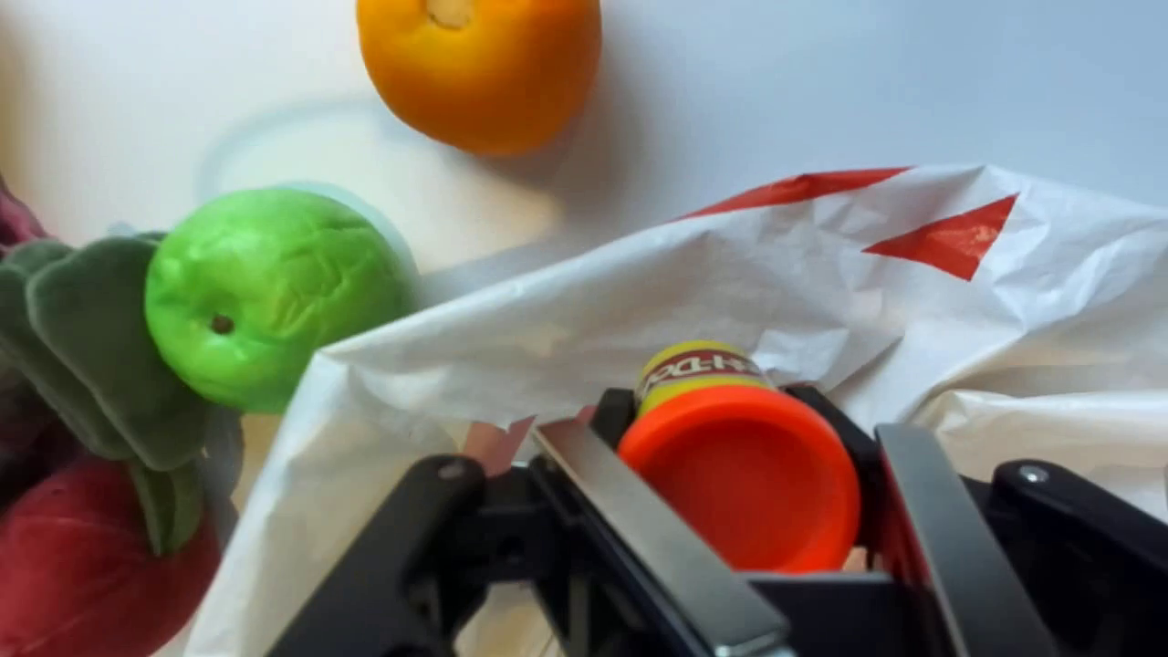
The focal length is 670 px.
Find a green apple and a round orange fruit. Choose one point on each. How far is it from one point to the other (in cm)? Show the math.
Green apple: at (273, 291), depth: about 20.2 cm
Round orange fruit: at (492, 72), depth: about 18.9 cm
Gap in the image plane: about 9.1 cm
Depth gap = 20.2 - 18.9 = 1.3 cm
Total distance = sqrt(gap in the image plane^2 + depth gap^2) = sqrt(9.1^2 + 1.3^2) = 9.2 cm
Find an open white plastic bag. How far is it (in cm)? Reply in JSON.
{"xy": [566, 319], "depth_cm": 19.2}
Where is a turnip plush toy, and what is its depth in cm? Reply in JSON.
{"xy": [100, 556], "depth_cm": 24.2}
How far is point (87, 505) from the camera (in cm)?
24.5
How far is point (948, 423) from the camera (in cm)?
20.5
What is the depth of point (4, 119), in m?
0.27
